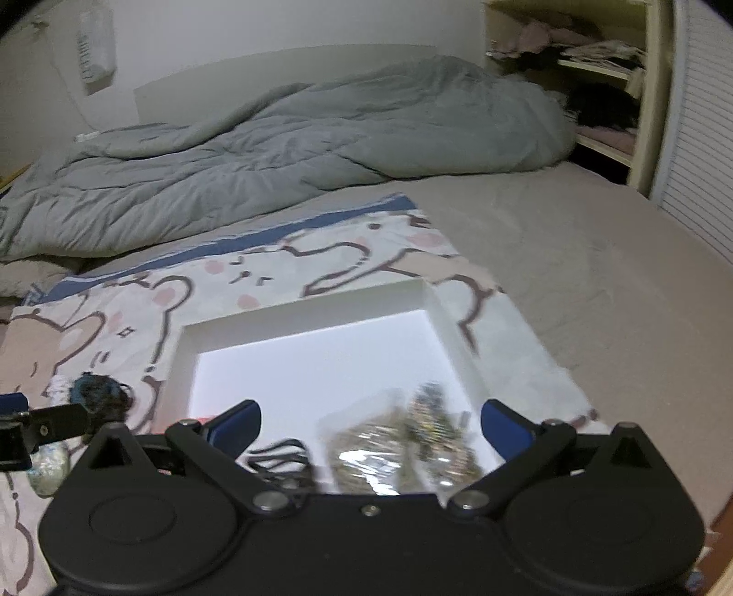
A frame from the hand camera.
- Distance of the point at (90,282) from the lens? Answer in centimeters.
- 55.1 centimeters or so.
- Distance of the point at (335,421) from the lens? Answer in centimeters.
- Its depth is about 31.0 centimeters.
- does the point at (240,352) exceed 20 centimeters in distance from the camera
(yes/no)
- yes
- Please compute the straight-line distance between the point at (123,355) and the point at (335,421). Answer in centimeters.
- They're about 34.9 centimeters apart.
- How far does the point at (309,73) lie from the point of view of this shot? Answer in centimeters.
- I'd say 97.8 centimeters.
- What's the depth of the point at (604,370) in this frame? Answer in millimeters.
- 358 millimeters or so.
